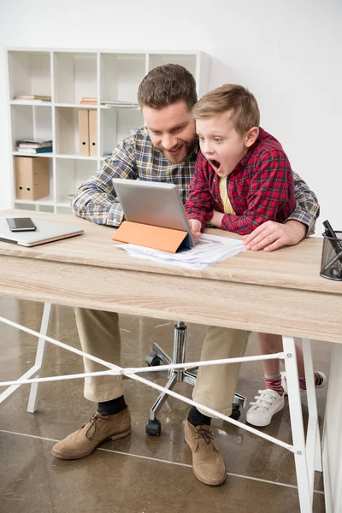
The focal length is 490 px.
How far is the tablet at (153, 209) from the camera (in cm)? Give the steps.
Edge pixels: (113, 180), (193, 245)
Physical size ≈ 27.4 cm
Apparent size = √((193 - 113)² + (245 - 180)²) = 103 px
Distance = focal length · physical size / apparent size = 490 · 27.4 / 103 = 130.3 cm
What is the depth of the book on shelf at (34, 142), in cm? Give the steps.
Edge pixels: (15, 142), (52, 142)
Physical size ≈ 28.8 cm
Apparent size = 52 - 15 = 37 px
Distance = focal length · physical size / apparent size = 490 · 28.8 / 37 = 381.4 cm
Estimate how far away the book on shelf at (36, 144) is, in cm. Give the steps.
Edge pixels: (16, 143), (52, 143)
Physical size ≈ 27.7 cm
Apparent size = 52 - 16 = 36 px
Distance = focal length · physical size / apparent size = 490 · 27.7 / 36 = 377.0 cm
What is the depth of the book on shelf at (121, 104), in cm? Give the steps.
Edge pixels: (100, 103), (137, 105)
Physical size ≈ 26.9 cm
Apparent size = √((137 - 100)² + (105 - 103)²) = 37 px
Distance = focal length · physical size / apparent size = 490 · 26.9 / 37 = 356.2 cm
